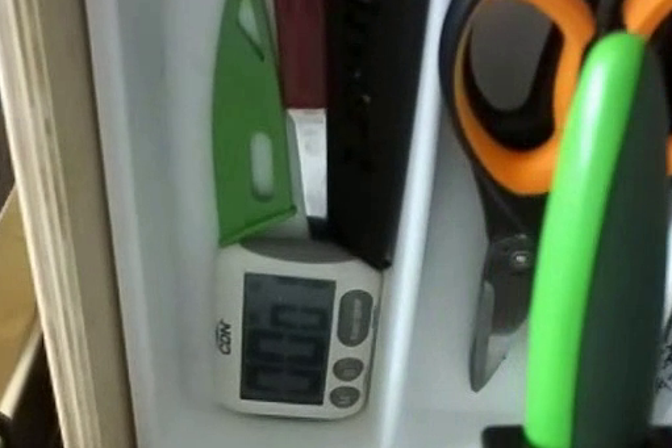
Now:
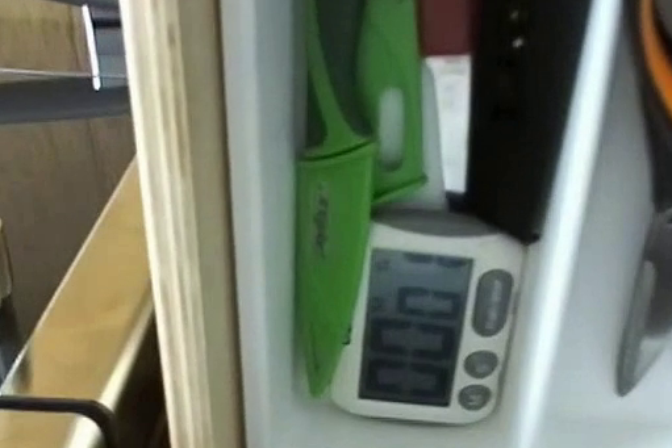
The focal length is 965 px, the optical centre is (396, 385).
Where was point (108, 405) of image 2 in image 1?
[7, 412]
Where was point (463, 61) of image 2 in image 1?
[319, 113]
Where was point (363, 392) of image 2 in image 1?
[245, 393]
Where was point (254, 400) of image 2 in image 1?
[140, 406]
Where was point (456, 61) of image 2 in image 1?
[314, 113]
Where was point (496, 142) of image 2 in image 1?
[349, 182]
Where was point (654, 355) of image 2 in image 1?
[500, 357]
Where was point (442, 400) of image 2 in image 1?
[316, 399]
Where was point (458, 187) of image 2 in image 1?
[320, 217]
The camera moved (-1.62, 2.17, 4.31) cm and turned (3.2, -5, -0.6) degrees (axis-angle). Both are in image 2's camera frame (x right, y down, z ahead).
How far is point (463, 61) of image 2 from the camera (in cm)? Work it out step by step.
Same point in image 1: (319, 113)
Lens distortion: small
Corrected for the turn = (319, 113) rotated by (-3.2, 5, 0.6) degrees = (406, 171)
Shift in y = 171 - 61 = 110 px
Pixels from centre = 171 - 385 = -214 px
Depth = (focal length × move down - pixels from centre × move ahead) / shift = (965 × 2.17 - (-214) × 4.31) / 110 = (2094.05 - (-922.34)) / 110 = 3016.39 / 110 = 27.4 cm
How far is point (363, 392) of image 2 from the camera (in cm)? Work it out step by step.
Same point in image 1: (245, 393)
Lens distortion: small
Corrected for the turn = (245, 393) rotated by (-3.2, 5, 0.6) degrees = (330, 446)
Shift in y = 446 - 392 = 54 px
Pixels from centre = 446 - 385 = 61 px
Depth = (focal length × move down - pixels from centre × move ahead) / shift = (965 × 2.17 - 61 × 4.31) / 54 = (2094.05 - 262.91) / 54 = 1831.14 / 54 = 33.9 cm
